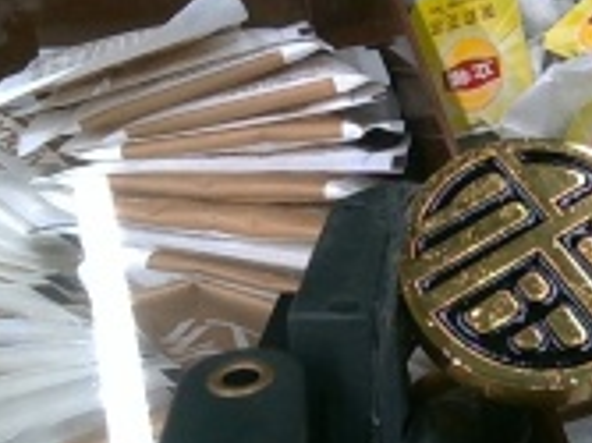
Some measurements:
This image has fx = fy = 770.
1. Estimate how far from the lens the round gold-and-black knob at 533,271 is.
~7.8cm
2. What depth would a depth sensor at the camera report for the surface at 391,143?
~15.1cm
3. Please tell me the depth of the surface at 409,101 as seen from the camera.
~16.5cm
4. Is the surface at 466,246 in front of the surface at 1,320, as seen from the camera? Return a boolean.
True
5. Give me the direct distance from the round gold-and-black knob at 533,271 to the surface at 466,246.
~0.8cm
6. What depth does the camera see the surface at 437,334 at?
~7.6cm
7. Okay, the surface at 189,69 versus the surface at 299,419: which one's closer to the camera?
The surface at 299,419
8. How long would a straight line from the surface at 391,143 to the surface at 299,419 be?
~9.6cm
